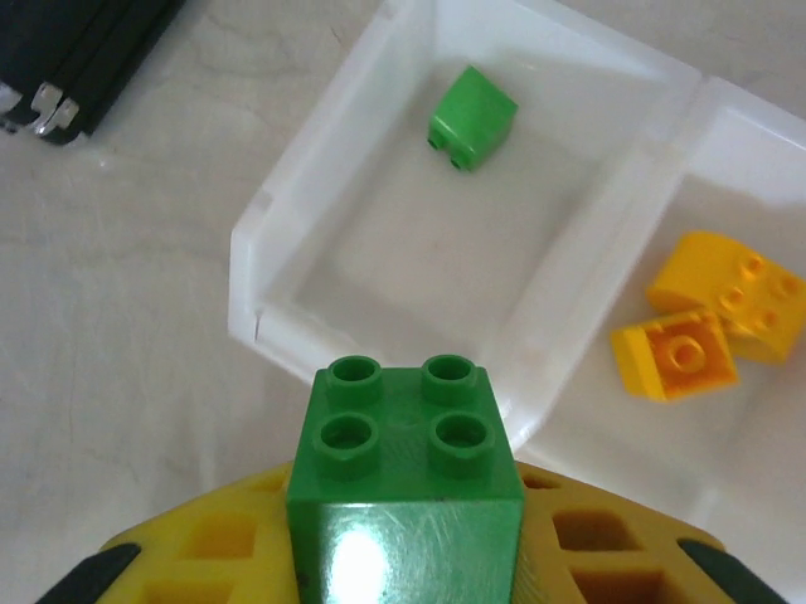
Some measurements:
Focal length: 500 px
Measured across, the small green studded plastic brick seen at (471, 120) comes to 35 millimetres.
In the comparison between the small green studded plastic brick seen at (471, 120) and the green lego seen at (404, 500), the closer to the camera is the green lego.
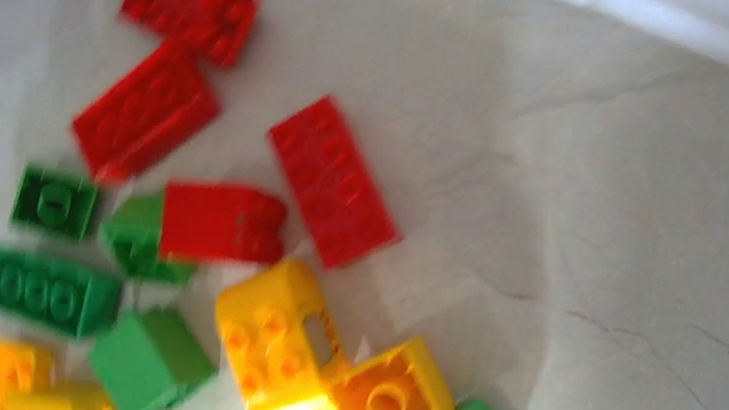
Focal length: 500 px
Measured across, the red lego seen at (348, 221) comes to 30 millimetres.
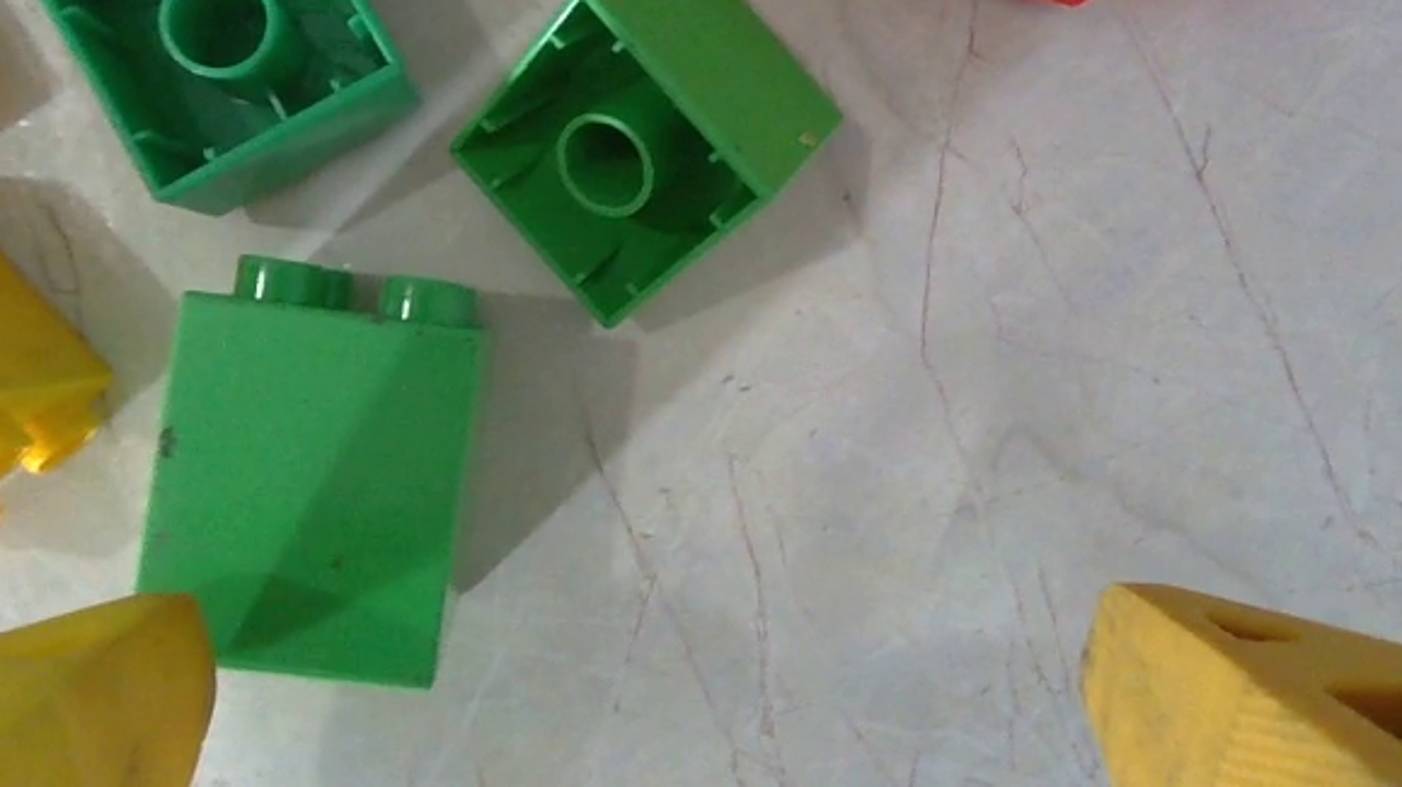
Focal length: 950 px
Measured across, the green lego seen at (657, 115) comes to 41 millimetres.
